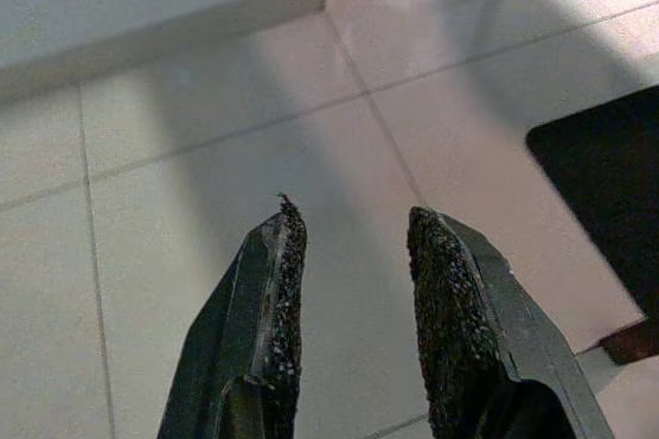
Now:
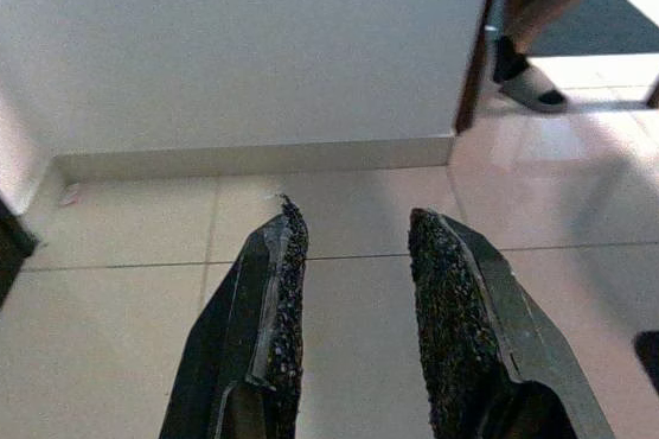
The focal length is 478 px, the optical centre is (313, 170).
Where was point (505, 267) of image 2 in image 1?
on the gripper
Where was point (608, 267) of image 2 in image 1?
[498, 75]
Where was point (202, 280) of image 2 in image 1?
[85, 202]
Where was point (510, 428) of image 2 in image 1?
on the gripper
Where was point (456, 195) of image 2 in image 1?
[340, 39]
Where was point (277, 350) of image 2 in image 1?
on the gripper
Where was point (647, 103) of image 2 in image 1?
out of view
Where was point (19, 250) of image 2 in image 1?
out of view
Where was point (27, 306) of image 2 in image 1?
out of view
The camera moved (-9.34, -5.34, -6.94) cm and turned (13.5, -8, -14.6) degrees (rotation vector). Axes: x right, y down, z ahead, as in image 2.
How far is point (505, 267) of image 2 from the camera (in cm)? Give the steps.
In image 1: it moves with the camera, so can't triangulate
Depth ≈ 8.2 cm
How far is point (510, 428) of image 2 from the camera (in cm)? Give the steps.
In image 1: it moves with the camera, so can't triangulate
Depth ≈ 6.9 cm
